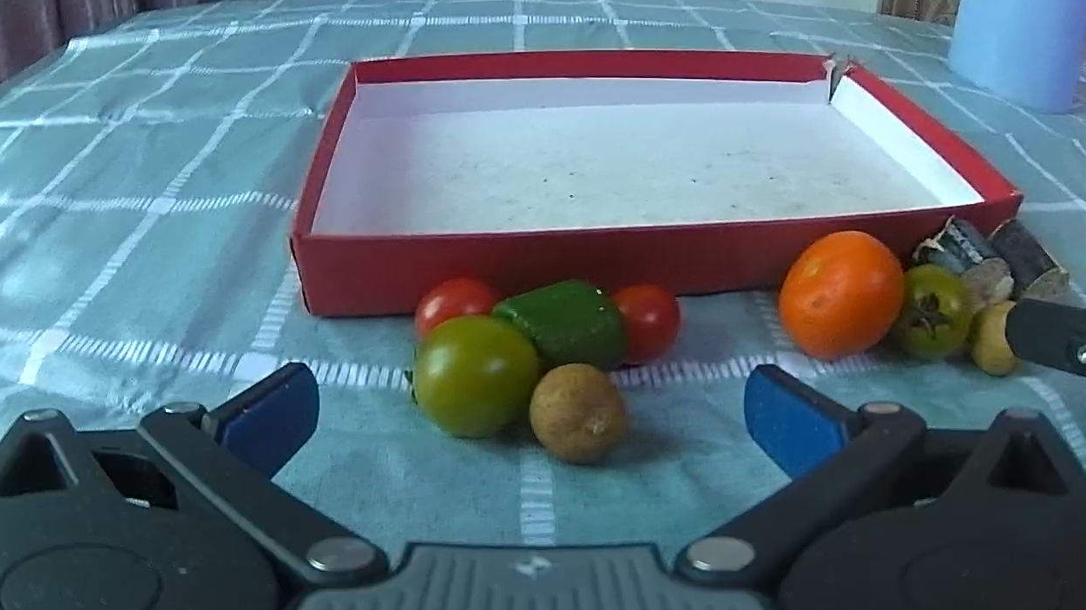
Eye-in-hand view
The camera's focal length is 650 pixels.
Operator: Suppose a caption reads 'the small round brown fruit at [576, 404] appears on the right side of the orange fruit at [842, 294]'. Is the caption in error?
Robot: yes
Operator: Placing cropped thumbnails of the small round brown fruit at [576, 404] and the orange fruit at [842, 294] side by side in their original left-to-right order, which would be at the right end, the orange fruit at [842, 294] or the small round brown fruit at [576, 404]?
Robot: the orange fruit
